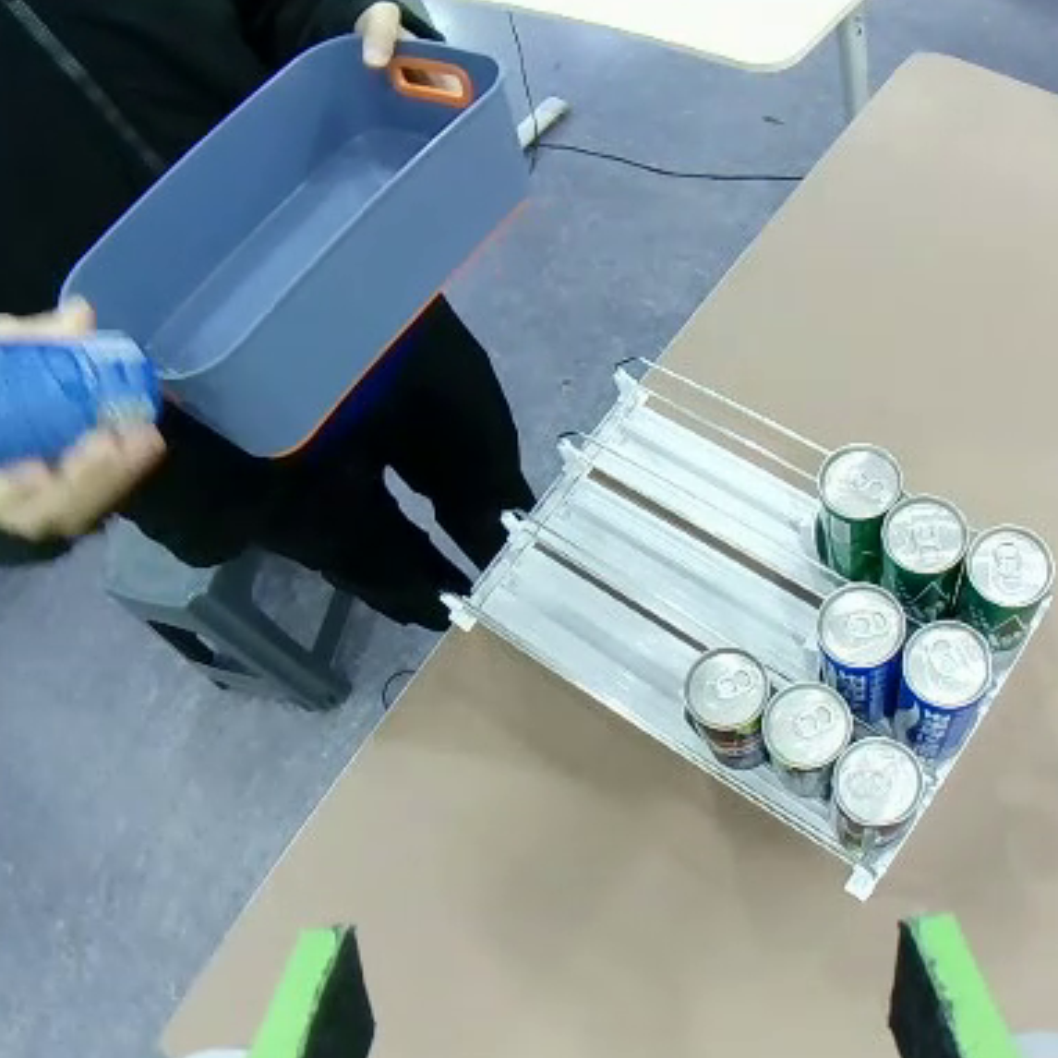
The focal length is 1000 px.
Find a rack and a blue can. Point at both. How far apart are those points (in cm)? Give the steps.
Rack: pixel (668, 541), depth ~ 75.3 cm
Blue can: pixel (859, 616), depth ~ 56.1 cm
Difference in the image plane ~ 11.9 cm
Depth difference = 75.3 - 56.1 = 19.2 cm
Total distance = sqrt(difference in the image plane**2 + depth difference**2) = sqrt(11.9**2 + 19.2**2) = 22.6 cm
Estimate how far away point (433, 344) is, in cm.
98.0
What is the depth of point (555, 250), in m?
2.076
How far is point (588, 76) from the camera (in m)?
2.259
